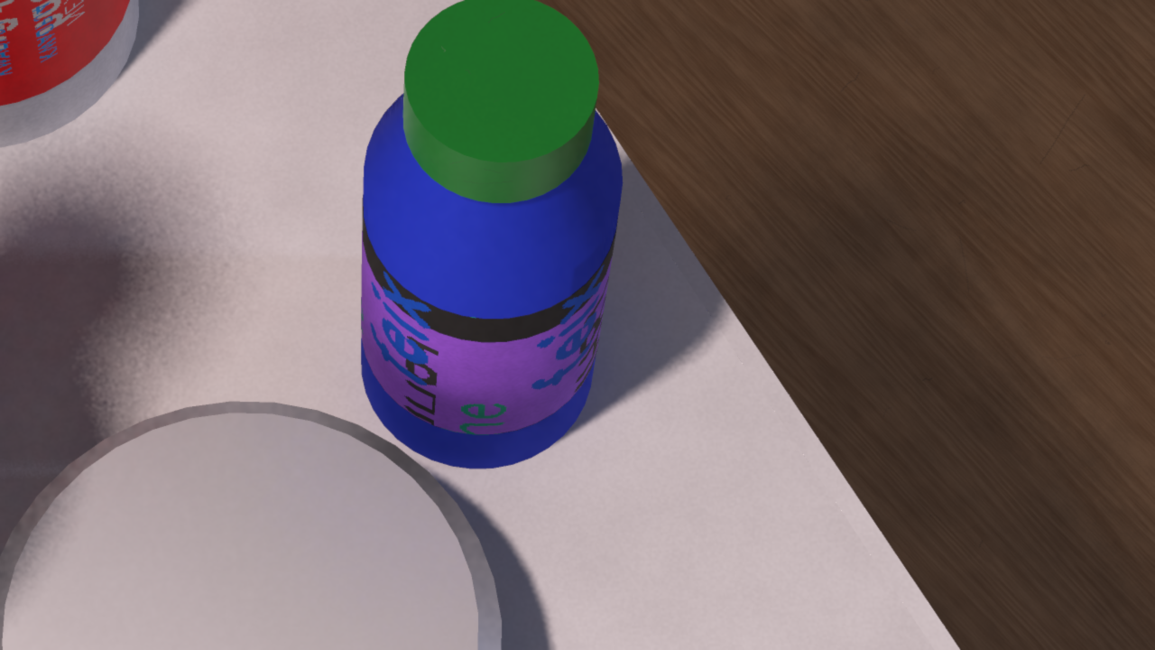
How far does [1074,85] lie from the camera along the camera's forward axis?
217.7 cm

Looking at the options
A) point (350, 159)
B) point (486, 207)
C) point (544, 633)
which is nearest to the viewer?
point (486, 207)

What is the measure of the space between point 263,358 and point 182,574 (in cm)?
6.7

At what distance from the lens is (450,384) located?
1.837 ft

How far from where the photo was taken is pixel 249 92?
0.621 m

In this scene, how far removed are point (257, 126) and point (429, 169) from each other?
112mm

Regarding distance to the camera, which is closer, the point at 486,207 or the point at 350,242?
the point at 486,207

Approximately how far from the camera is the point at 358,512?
1.795 ft

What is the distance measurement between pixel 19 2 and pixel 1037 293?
5.192ft

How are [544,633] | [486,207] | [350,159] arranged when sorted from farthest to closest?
[350,159] > [544,633] > [486,207]

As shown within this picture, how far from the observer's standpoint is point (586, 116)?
507 millimetres

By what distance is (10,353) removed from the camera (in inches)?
23.40

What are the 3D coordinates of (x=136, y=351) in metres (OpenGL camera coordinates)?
(-0.079, -0.005, -0.596)

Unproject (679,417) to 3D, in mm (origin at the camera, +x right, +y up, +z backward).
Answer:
(19, -17, -597)

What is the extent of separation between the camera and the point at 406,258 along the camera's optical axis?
52.9 centimetres

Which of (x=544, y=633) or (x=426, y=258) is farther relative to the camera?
(x=544, y=633)

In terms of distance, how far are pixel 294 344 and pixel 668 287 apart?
6.9 centimetres

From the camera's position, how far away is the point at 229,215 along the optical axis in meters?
0.610

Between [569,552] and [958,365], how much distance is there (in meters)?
1.515

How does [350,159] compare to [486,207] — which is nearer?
[486,207]

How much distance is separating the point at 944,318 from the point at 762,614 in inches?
60.10

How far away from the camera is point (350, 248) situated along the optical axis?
1.995 ft

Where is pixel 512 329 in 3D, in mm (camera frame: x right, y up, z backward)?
(-11, -1, -541)
